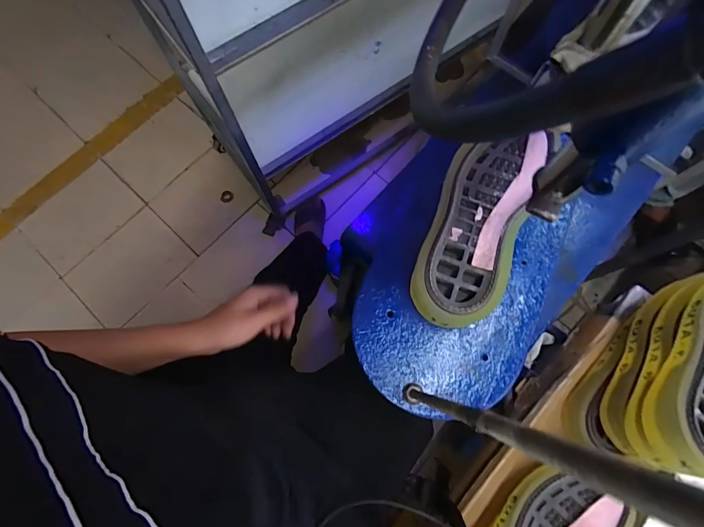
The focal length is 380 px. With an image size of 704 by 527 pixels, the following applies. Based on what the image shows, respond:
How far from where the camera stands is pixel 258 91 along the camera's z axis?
1.080 meters

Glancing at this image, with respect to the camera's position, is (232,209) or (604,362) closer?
(604,362)

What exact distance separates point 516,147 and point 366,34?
939 mm

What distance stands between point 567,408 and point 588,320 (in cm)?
14.6

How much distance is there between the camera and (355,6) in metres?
1.153

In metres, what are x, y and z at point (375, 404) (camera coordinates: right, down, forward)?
(0.037, 0.216, 0.576)

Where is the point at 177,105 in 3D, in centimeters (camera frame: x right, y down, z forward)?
(-67.7, -61.5, 146.2)

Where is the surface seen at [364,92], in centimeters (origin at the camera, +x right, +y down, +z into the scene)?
(3.7, -49.3, 108.5)

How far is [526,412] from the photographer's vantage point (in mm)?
539

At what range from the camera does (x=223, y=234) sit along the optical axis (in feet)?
4.611

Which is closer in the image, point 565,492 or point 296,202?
point 565,492

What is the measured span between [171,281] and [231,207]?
13.73 inches

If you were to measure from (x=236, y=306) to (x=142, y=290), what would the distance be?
107.3cm

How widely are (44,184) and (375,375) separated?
5.402 ft

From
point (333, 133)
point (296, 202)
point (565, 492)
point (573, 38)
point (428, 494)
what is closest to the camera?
point (573, 38)

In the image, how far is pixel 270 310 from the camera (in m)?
0.495

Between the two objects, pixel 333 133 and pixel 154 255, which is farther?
pixel 154 255

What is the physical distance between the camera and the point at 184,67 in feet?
3.668

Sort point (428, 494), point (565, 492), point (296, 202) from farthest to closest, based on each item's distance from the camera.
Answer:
point (296, 202) > point (428, 494) > point (565, 492)

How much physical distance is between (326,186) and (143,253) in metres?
0.726

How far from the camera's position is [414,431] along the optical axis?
1.843 feet

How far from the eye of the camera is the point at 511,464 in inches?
20.14

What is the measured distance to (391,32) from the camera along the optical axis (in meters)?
1.162
